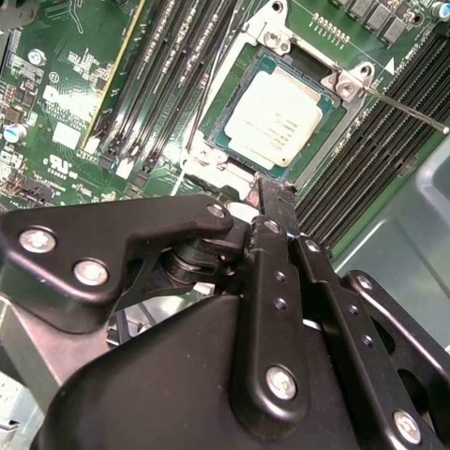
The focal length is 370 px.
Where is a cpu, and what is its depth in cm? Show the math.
Pixel: (275, 118)
Edge pixels: (244, 157), (299, 80)
Size in pixels = √((299 - 244)² + (157 - 80)²) = 95 px
Real size ≈ 5.0 cm
Distance = focal length × real size / size in pixels = 370 × 5.0 / 95 = 19.5 cm
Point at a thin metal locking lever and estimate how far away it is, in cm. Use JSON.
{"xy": [408, 110], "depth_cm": 19.9}
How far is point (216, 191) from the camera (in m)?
0.229
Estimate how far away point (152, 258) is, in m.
0.097
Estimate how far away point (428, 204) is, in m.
0.203
